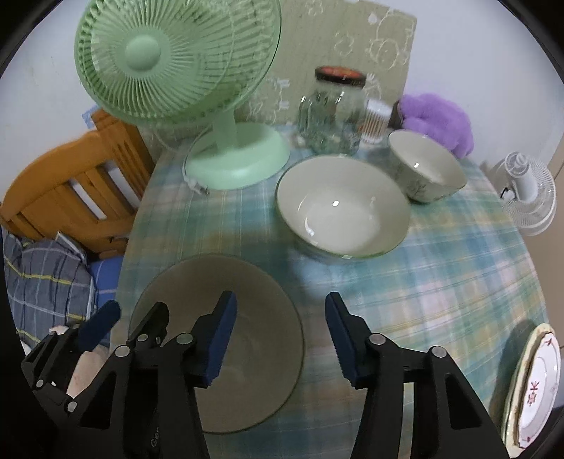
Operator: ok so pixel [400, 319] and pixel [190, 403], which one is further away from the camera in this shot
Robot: pixel [400, 319]
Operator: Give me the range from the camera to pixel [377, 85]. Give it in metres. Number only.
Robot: 0.316
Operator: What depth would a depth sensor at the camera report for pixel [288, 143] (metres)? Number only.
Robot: 0.347
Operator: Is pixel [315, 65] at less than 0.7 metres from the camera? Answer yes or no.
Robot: Yes
